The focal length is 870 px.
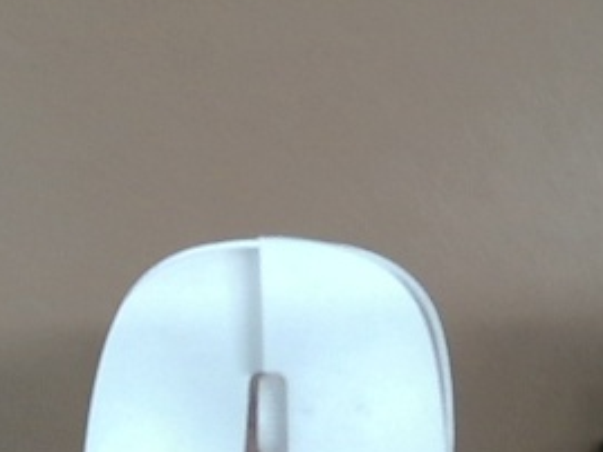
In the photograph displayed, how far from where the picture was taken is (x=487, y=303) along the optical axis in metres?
0.310

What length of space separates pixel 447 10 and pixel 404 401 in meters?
0.220

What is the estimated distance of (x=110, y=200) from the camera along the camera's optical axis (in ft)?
1.021

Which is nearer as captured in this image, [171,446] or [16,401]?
[171,446]

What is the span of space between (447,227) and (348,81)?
0.063m

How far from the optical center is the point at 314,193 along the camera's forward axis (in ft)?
1.025

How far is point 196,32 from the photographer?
1.038 ft

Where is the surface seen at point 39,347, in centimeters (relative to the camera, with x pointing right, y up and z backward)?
(-9.2, -4.3, -30.7)

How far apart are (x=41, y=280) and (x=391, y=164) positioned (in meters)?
0.131

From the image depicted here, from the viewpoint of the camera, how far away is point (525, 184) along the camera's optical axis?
31.4cm

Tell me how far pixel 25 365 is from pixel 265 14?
15.1 centimetres

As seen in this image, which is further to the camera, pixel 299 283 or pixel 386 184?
pixel 386 184

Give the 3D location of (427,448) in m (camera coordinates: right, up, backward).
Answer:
(0.019, -0.034, -0.128)

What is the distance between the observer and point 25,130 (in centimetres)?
31.3

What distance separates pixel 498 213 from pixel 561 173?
0.027 metres

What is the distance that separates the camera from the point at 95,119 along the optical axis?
1.028 feet

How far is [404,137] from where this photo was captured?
12.38 inches

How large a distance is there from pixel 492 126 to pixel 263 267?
20.3cm

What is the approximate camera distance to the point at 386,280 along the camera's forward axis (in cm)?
13.1

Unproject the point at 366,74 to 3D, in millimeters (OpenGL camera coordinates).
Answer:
(24, 54, -316)
